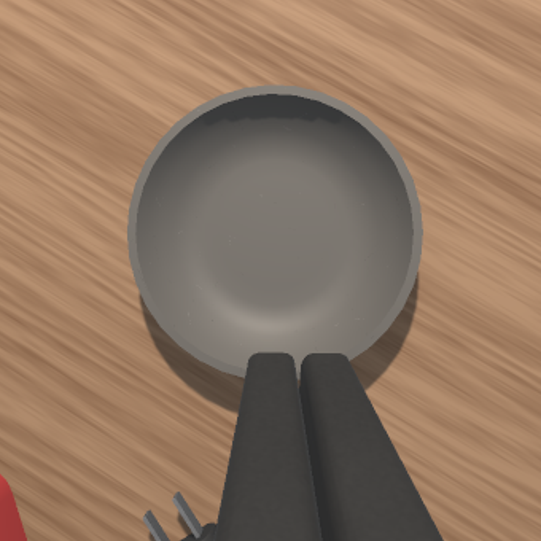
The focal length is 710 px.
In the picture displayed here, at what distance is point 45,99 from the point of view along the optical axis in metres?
0.258

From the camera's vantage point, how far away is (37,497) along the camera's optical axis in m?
0.267

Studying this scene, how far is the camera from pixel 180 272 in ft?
0.820

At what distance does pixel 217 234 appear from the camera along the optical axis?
0.252 m

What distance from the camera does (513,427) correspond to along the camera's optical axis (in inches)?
9.88

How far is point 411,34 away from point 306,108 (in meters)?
0.048

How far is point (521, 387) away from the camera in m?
0.250

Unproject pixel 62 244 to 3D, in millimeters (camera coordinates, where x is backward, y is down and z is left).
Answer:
(-261, -10, 77)

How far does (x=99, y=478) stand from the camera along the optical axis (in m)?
0.265

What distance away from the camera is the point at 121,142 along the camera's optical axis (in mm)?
257

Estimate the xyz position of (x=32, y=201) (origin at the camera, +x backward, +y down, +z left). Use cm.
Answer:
(-26.1, -2.6, 8.9)
